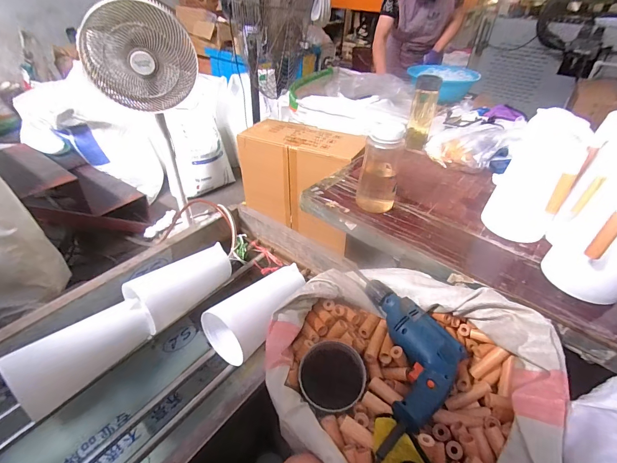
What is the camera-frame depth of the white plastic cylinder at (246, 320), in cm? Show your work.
Opposite edges: (208, 341), (305, 283)
Actual size parallel to the image plane ≈ 25.6 cm
Size in pixels = √((305 − 208)² + (341 − 283)²) = 113 px
Focal length ≈ 330 px
Distance = focal length × actual size / size in pixels = 330 × 25.6 / 113 = 74.8 cm
